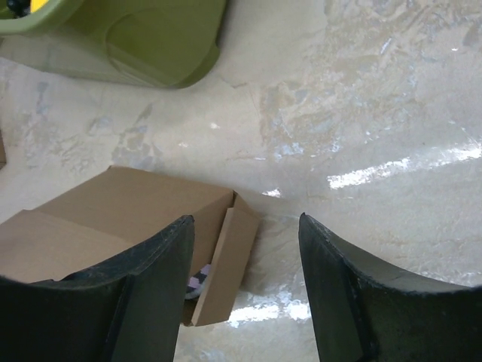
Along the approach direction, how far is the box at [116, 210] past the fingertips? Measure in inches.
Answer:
2.1
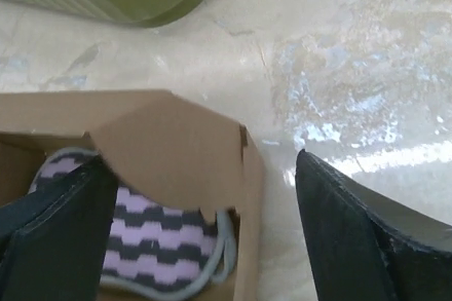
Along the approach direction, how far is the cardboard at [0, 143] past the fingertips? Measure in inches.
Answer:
3.0
